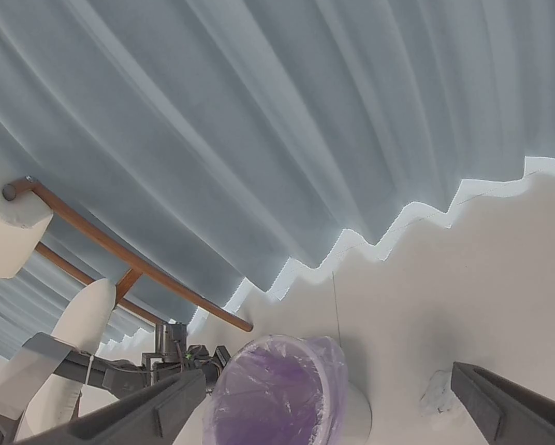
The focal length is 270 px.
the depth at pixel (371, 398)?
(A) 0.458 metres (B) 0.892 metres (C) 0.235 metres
A
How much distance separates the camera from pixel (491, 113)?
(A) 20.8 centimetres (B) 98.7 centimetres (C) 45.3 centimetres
C
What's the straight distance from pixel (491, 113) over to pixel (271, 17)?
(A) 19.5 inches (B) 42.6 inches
A
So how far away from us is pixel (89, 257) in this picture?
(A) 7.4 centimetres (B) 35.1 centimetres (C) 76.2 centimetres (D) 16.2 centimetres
C
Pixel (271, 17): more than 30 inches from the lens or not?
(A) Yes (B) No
B
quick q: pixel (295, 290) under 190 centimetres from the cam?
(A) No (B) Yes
B
